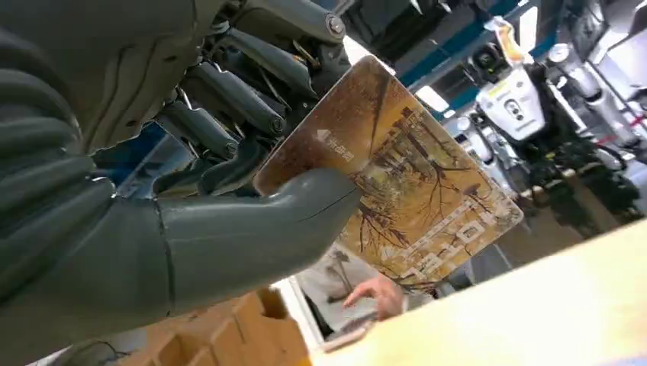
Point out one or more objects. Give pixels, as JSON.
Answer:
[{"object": "card", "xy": [397, 178]}]

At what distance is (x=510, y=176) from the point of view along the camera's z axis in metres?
1.82

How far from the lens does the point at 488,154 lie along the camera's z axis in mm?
1834
